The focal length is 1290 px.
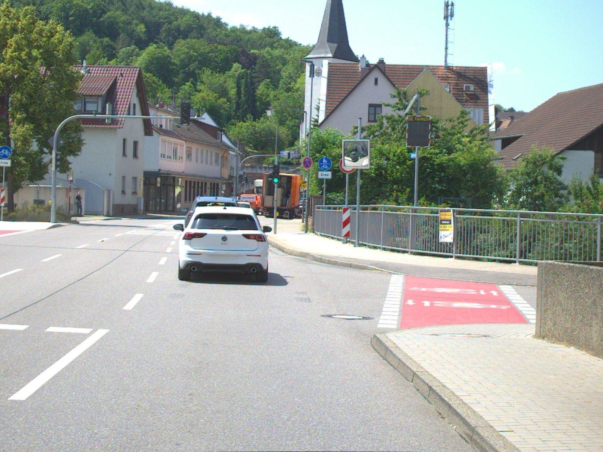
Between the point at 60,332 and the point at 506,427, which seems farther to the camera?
the point at 60,332

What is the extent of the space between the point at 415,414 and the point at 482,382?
1146 mm

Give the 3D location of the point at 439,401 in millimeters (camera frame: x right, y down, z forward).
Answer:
(1085, 1372, 10183)

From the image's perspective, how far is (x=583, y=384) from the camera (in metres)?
10.6

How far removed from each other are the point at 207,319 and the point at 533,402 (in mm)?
8313

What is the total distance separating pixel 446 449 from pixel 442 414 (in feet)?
4.53

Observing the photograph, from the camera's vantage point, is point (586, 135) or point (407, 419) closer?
point (407, 419)

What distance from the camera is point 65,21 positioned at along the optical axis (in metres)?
66.3

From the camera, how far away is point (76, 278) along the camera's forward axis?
78.9 feet

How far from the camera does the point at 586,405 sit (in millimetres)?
9353

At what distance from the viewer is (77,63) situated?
2555 inches

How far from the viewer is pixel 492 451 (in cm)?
792

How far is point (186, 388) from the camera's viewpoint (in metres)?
10.7

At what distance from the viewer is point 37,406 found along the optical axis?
9.40 m

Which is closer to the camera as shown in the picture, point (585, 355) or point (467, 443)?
point (467, 443)

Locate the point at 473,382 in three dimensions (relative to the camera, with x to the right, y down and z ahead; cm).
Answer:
(143, 129, 1071)

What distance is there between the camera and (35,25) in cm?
6472

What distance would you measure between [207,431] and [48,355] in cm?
407

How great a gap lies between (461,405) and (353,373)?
2.73 m

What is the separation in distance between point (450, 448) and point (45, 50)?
59416mm

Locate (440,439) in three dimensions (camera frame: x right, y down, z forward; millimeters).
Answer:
(935, 1426, 8679)

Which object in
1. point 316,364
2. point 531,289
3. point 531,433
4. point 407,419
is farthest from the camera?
point 531,289

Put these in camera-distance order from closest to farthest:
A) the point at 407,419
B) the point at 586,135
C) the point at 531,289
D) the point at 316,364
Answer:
the point at 407,419 → the point at 316,364 → the point at 531,289 → the point at 586,135
